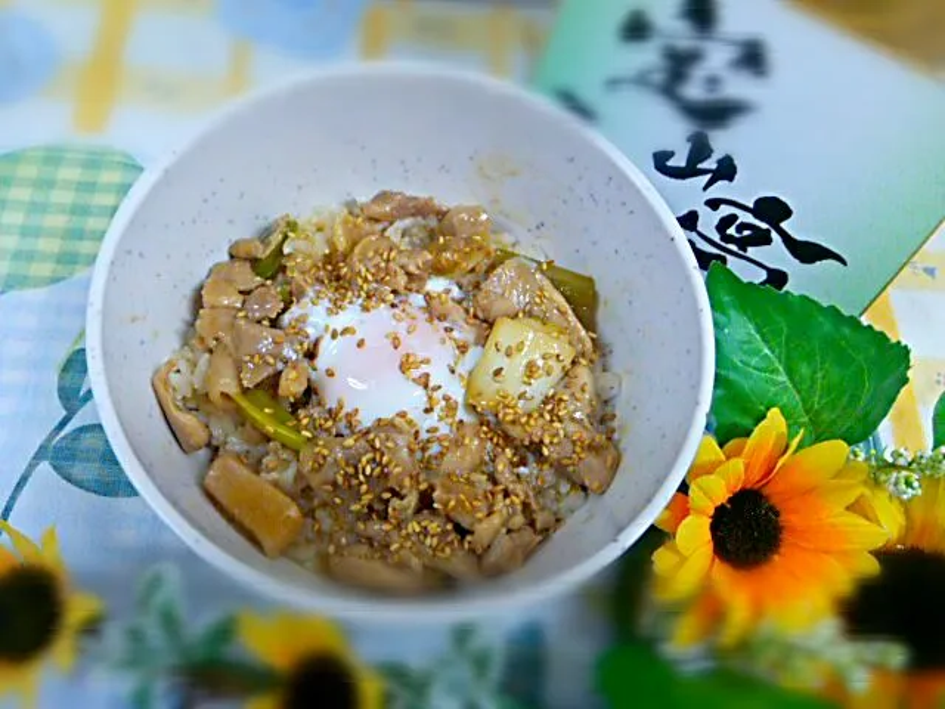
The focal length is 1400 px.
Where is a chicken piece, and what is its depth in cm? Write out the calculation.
Location: (530, 302)
Edges: (488, 278), (592, 341)
Apparent size = √((592 - 488)² + (341 - 278)²) = 122 px
Actual size ≈ 3.5 cm
Distance from the camera = focal length · actual size / apparent size = 1400 · 3.5 / 122 = 40.2 cm
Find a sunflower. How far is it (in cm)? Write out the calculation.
Location: (762, 536)
Edges: (674, 637), (857, 463)
Apparent size = √((857 - 674)² + (637 - 463)²) = 253 px
Actual size ≈ 6.4 cm
Distance from the camera = focal length · actual size / apparent size = 1400 · 6.4 / 253 = 35.4 cm
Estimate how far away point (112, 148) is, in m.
0.433
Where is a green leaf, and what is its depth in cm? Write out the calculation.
Location: (798, 364)
Edges: (715, 328), (892, 402)
Apparent size = √((892 - 715)² + (402 - 328)²) = 192 px
Actual size ≈ 5.3 cm
Distance from the camera = focal length · actual size / apparent size = 1400 · 5.3 / 192 = 38.6 cm
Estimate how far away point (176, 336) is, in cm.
39.6
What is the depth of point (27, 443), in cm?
39.4
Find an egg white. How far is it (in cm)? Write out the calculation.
Location: (383, 358)
Edges: (282, 324), (464, 383)
Apparent size = √((464 - 282)² + (383 - 324)²) = 191 px
Actual size ≈ 5.3 cm
Distance from the camera = focal length · actual size / apparent size = 1400 · 5.3 / 191 = 38.8 cm
